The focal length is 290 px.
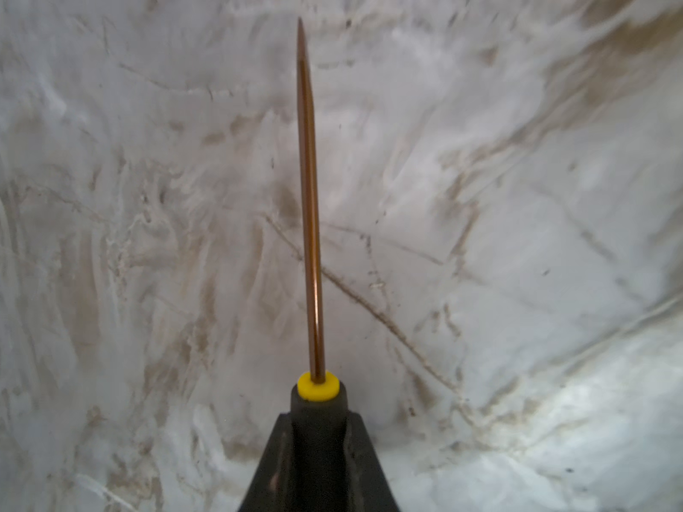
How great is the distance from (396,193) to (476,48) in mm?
46

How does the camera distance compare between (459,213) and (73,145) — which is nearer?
(459,213)

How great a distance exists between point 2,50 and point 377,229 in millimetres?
199

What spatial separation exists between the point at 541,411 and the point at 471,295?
0.042 m

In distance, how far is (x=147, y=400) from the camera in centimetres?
13.1

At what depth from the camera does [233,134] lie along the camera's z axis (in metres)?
0.111

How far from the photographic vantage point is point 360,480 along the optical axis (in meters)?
0.064

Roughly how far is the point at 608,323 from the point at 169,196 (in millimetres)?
162

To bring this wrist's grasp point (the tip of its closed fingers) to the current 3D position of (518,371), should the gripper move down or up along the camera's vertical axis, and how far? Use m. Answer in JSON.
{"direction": "up", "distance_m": 0.018}

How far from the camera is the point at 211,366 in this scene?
0.122 m

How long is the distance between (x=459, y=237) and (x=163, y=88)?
0.128 m

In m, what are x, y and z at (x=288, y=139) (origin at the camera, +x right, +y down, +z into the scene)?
(-0.020, -0.040, 0.106)

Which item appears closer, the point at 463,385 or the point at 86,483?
the point at 463,385

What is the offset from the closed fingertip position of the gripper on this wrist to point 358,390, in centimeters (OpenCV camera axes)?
(1.2, -0.5, 1.5)

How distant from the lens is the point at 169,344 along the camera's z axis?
0.412 feet

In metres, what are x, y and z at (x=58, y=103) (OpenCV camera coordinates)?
(-0.133, -0.067, 0.128)

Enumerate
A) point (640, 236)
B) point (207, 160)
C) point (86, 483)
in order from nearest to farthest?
point (640, 236) → point (207, 160) → point (86, 483)

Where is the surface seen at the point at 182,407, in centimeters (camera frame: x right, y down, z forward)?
(-7.5, 6.6, 12.7)

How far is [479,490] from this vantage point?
10.2 cm

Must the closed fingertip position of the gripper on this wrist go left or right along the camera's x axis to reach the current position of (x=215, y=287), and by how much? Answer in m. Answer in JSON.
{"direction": "left", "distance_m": 0.048}

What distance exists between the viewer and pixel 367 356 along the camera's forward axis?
10.7 centimetres

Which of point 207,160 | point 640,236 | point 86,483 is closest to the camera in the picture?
point 640,236

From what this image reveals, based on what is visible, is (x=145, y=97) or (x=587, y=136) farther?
(x=145, y=97)

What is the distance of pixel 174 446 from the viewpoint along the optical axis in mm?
130

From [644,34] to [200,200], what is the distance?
0.482 ft

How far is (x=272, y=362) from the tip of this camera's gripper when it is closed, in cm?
3.4

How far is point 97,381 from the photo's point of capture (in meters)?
0.138
